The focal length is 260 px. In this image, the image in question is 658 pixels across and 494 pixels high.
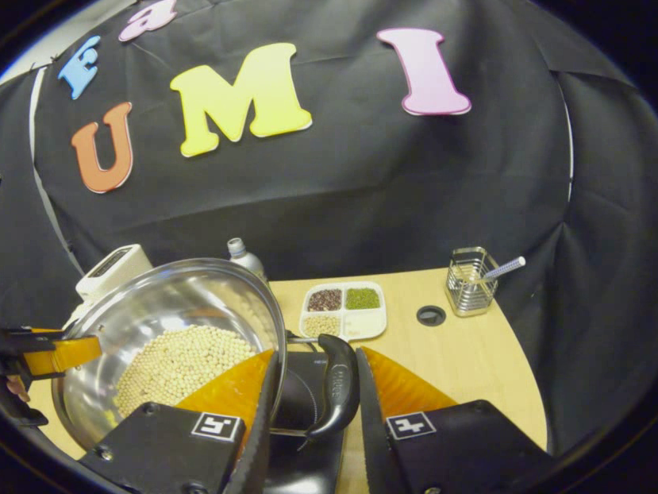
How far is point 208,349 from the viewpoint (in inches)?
8.22

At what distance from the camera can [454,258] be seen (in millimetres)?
436

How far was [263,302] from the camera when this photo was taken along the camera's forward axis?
194mm

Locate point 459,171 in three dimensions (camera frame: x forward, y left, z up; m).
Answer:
(0.542, -0.324, 0.208)

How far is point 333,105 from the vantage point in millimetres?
507

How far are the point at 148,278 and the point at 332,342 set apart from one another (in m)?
0.236

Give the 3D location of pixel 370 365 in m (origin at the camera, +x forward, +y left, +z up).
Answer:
(0.118, -0.022, -0.070)

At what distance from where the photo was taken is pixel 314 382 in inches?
11.53

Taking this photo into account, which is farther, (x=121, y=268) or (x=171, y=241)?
(x=171, y=241)

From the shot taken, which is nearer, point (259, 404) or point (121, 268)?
point (259, 404)

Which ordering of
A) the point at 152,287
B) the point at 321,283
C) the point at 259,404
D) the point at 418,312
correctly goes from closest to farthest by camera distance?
1. the point at 259,404
2. the point at 152,287
3. the point at 418,312
4. the point at 321,283

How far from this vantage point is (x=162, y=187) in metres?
0.610

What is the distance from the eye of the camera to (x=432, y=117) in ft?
1.589

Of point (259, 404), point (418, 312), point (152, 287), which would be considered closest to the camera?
point (259, 404)

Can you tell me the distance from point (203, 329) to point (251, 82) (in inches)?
24.59

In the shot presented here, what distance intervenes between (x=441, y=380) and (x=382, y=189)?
48.0 centimetres

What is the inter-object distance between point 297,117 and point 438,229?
47.6cm

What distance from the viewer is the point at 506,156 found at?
49.2 cm

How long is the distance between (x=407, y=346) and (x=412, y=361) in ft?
0.114

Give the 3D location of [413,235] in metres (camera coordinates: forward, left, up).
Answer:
(0.645, -0.224, 0.035)

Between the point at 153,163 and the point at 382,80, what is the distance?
0.659 metres

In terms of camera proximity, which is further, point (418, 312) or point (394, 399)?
point (418, 312)

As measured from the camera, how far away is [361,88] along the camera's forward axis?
18.76 inches
